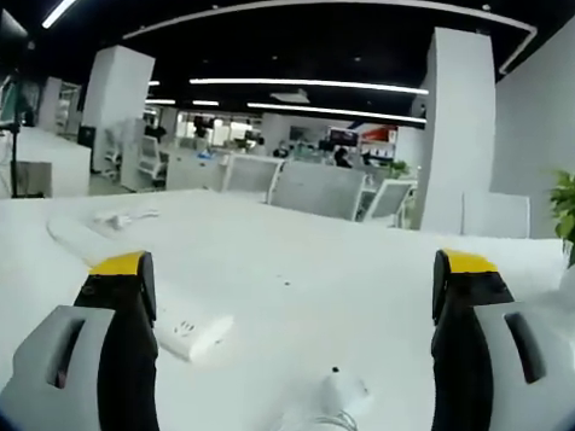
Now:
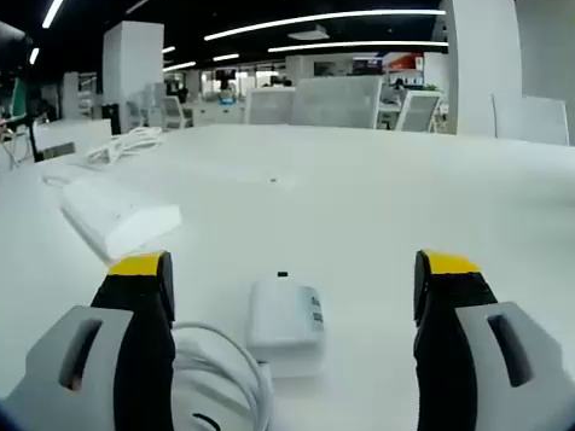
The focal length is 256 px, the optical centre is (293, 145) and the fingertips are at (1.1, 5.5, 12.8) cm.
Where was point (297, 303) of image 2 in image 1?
[354, 388]
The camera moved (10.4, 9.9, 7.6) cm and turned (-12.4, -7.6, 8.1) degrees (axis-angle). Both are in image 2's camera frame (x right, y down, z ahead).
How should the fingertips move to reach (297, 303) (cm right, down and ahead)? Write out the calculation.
Match in image 1: (354, 388)
Lens distortion: too large to triangulate
Depth by eye ≈ 10.4 cm
Right of the camera ≈ 0.2 cm
Down from the camera ≈ 7.4 cm
Offset = (right, down, depth) − fingertips = (0.2, 7.4, 10.4) − (1.1, 5.5, 12.8) = (-0.9, 1.9, -2.4) cm
Between the fingers? no
